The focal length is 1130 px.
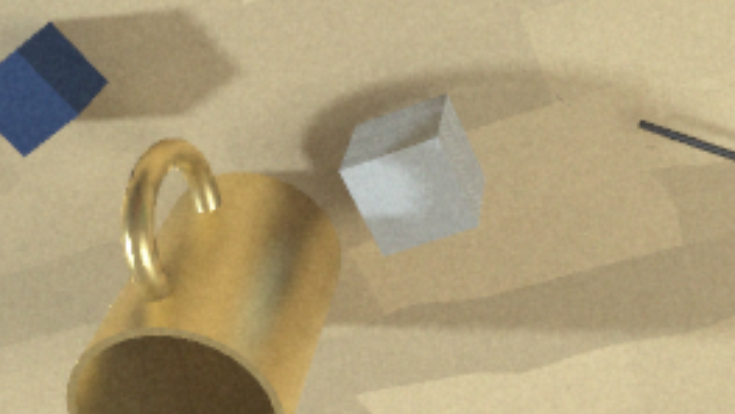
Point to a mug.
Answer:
(216,292)

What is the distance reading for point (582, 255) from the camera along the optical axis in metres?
0.434

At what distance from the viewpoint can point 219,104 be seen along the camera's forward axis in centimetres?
42.6

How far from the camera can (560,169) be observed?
0.417 meters

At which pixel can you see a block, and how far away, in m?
(415, 174), 0.386 m

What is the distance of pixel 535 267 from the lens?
44.0 cm

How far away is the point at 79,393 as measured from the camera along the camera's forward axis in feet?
1.230

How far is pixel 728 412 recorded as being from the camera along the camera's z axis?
460 mm

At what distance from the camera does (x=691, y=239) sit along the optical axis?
1.386ft
